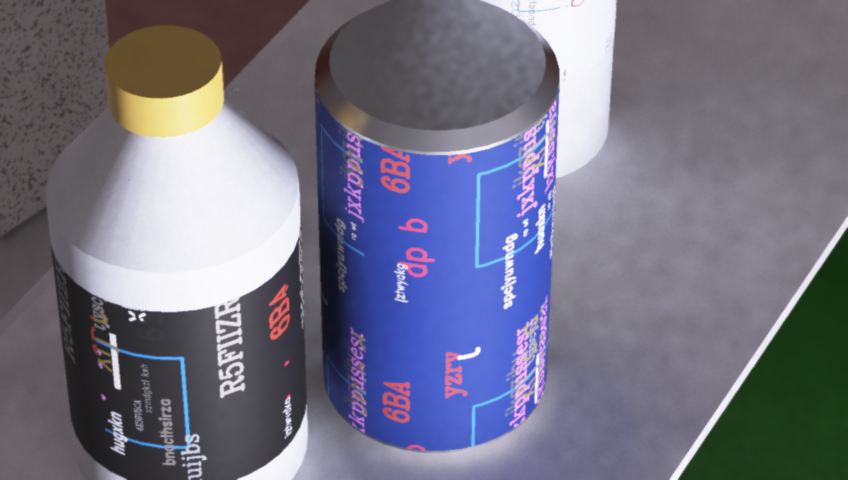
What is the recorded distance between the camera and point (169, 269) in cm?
73.6

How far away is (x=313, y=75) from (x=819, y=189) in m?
0.173

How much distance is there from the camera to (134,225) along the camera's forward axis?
73.5cm

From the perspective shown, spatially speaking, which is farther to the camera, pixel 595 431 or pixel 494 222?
pixel 595 431

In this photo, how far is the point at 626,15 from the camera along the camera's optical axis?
974mm

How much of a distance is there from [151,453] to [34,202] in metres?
1.852

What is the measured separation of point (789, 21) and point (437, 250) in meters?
0.253

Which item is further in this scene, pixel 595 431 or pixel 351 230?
pixel 595 431

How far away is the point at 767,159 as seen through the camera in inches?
36.17

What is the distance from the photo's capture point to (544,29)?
0.868 metres

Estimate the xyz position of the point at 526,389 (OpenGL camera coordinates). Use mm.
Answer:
(29, -43, -818)

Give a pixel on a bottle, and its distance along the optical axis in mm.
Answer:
(179, 276), 737 mm

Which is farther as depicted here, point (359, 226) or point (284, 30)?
point (284, 30)

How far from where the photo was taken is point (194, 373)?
76.1 centimetres

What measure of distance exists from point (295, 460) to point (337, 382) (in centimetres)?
2.6

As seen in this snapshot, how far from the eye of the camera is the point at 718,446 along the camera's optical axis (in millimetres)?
990

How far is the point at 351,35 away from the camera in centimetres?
76.9

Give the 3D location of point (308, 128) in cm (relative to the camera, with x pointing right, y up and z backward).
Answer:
(-3.8, 3.6, -92.9)
